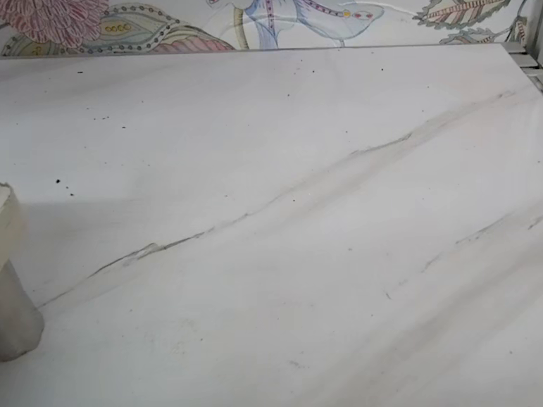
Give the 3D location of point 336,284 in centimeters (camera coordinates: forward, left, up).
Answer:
(24.0, -3.4, -3.8)

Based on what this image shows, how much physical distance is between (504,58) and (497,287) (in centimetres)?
26.2

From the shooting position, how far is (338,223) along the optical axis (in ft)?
0.89

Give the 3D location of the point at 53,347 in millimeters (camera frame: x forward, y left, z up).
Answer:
(237, 88, -58)

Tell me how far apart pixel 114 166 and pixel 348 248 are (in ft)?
0.52

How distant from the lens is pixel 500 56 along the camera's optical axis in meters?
0.40

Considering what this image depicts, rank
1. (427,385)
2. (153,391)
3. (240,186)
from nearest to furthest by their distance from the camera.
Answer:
(427,385) < (153,391) < (240,186)

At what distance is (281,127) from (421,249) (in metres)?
0.14

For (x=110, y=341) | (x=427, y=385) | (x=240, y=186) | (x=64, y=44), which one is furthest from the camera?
(x=64, y=44)

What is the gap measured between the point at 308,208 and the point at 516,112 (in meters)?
0.19

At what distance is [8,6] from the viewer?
473mm

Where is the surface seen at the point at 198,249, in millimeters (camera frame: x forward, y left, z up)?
(269, 34, -22)

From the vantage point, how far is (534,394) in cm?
18.2

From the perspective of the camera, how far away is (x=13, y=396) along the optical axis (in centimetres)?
22.3

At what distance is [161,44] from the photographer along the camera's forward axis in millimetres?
485

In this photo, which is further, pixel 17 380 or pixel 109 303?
pixel 109 303

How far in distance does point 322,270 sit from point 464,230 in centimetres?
8.4

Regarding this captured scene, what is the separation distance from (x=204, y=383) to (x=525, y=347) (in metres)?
0.14

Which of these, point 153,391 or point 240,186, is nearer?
point 153,391

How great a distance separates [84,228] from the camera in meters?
0.29

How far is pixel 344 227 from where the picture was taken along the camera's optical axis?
26.8 cm

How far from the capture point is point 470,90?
36.0cm

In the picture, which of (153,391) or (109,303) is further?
(109,303)
